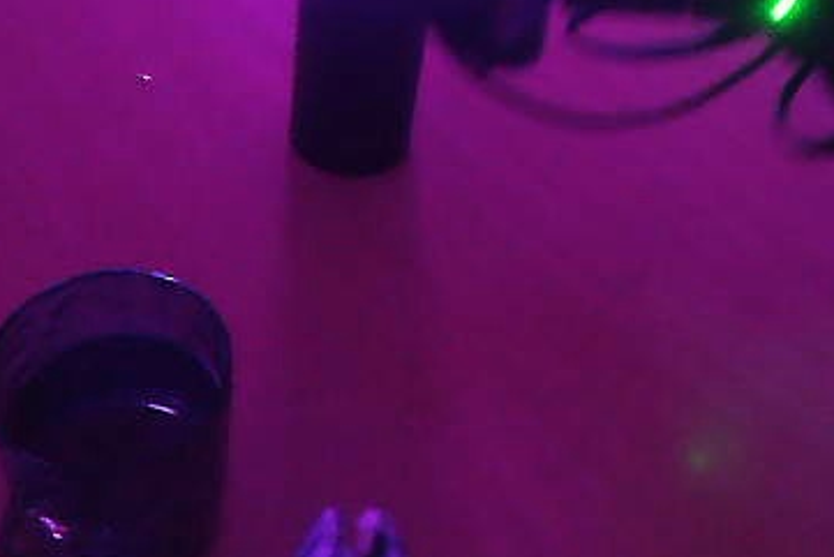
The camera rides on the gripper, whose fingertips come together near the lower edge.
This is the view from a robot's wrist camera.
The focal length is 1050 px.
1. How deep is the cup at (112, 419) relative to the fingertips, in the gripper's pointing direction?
23 centimeters.
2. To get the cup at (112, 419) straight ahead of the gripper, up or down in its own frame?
Down.
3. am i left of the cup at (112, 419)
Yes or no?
No.
